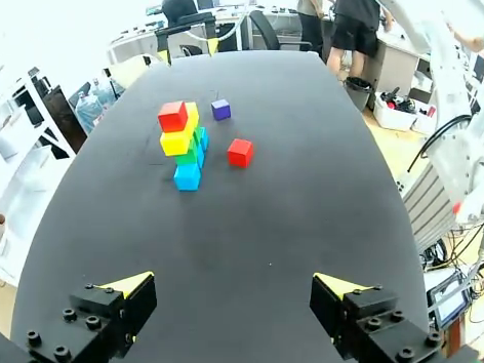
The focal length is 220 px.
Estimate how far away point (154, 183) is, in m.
0.346
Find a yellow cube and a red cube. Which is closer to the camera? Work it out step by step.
Yellow cube: at (175, 142), depth: about 26.9 cm
Red cube: at (241, 149), depth: about 32.6 cm
Compare the depths: 26.9 < 32.6
Closer to the camera: yellow cube
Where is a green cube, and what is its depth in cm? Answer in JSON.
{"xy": [189, 157], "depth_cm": 30.6}
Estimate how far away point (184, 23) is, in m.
0.340
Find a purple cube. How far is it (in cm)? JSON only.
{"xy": [220, 110], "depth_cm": 41.2}
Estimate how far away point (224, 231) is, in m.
0.283
